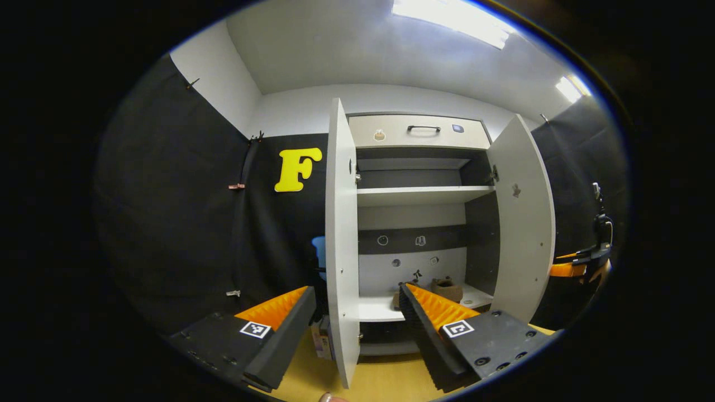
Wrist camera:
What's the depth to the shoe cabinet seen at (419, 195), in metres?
Around 0.589 metres
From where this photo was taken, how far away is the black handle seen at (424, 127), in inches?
Around 20.9 inches
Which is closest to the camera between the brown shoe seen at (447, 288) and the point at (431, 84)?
The brown shoe seen at (447, 288)
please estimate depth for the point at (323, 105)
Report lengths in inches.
Around 54.8 inches
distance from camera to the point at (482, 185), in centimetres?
Around 55.8 centimetres
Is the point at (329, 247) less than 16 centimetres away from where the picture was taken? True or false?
False
